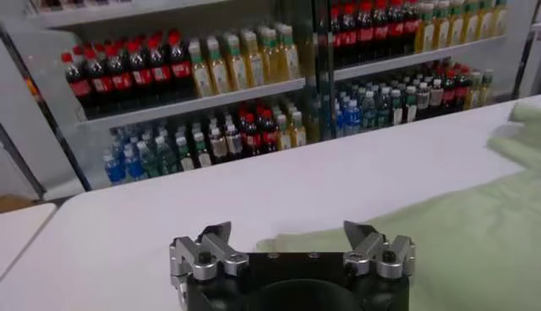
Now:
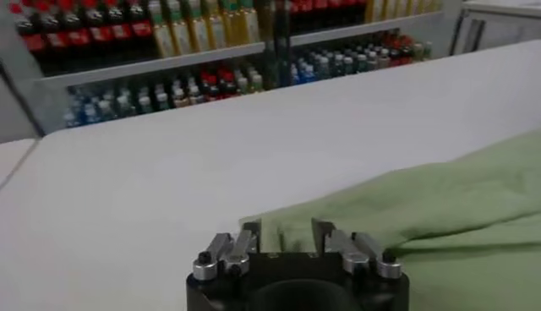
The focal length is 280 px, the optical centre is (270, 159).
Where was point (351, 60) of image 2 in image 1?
[399, 93]
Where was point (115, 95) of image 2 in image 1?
[153, 136]
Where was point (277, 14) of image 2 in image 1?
[319, 49]
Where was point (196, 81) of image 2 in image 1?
[233, 119]
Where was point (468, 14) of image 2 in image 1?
[538, 37]
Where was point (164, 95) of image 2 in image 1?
[200, 135]
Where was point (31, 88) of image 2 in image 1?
[75, 131]
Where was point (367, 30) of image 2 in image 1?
[416, 61]
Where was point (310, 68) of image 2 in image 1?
[354, 102]
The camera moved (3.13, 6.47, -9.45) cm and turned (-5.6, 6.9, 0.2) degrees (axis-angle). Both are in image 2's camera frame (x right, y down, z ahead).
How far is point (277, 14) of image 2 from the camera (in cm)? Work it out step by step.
Match in image 1: (319, 49)
Lens distortion: small
Corrected for the turn = (319, 49) rotated by (5.6, -6.9, -0.2) degrees = (286, 18)
Parallax in x = 286 - 277 = 9 px, too small to triangulate
Estimated depth ≈ 109.7 cm
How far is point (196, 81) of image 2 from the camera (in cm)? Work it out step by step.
Match in image 1: (233, 119)
Lens distortion: small
Corrected for the turn = (233, 119) rotated by (5.6, -6.9, -0.2) degrees = (197, 89)
Parallax in y = 89 - 81 = 8 px, too small to triangulate
Estimated depth ≈ 131.3 cm
